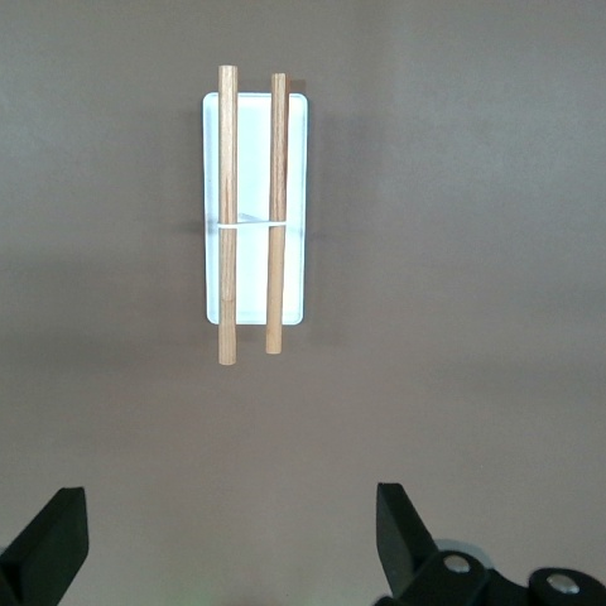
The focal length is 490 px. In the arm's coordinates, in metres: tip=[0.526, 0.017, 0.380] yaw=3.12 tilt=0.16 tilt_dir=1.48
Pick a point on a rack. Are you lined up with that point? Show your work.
Rack: pixel (250, 207)
Going straight down, the gripper lands at: (258, 282)
Offset right in the picture: about -0.008 m
Offset up in the picture: about 0.077 m
Picture right, in the arm's axes = (cos(yaw), sin(yaw)) = (cos(3.12), sin(3.12)) = (-1.000, 0.022)
Picture up, in the arm's axes = (-sin(yaw), cos(yaw)) = (-0.022, -1.000)
Move = offset right * picture right + offset up * picture up = -0.008 * (-1.000, 0.022) + 0.077 * (-0.022, -1.000) = (0.006, -0.077) m
Target = tip + move = (0.526, 0.017) + (0.006, -0.077) = (0.532, -0.060) m
Length of the move = sqrt(0.006^2 + (-0.077)^2) = 0.077 m
Lined up (within 0.02 m)? 0.077 >= 0.02, so no
